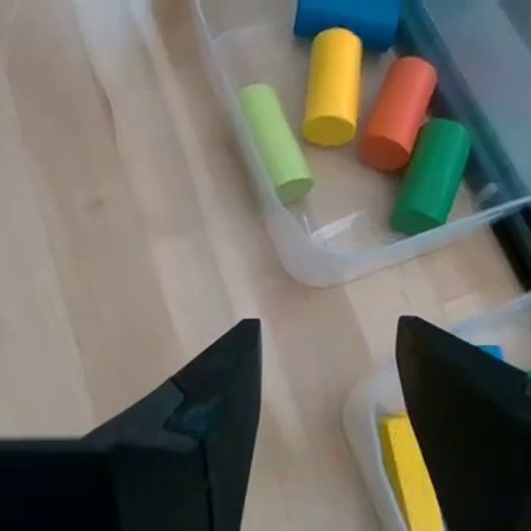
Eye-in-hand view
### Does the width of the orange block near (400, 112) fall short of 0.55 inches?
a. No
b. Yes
a.

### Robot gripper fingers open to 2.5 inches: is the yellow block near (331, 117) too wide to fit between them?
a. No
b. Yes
a.

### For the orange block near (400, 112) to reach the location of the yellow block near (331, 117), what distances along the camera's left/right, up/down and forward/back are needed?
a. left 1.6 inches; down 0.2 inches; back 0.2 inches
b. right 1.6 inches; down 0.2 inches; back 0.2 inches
a.

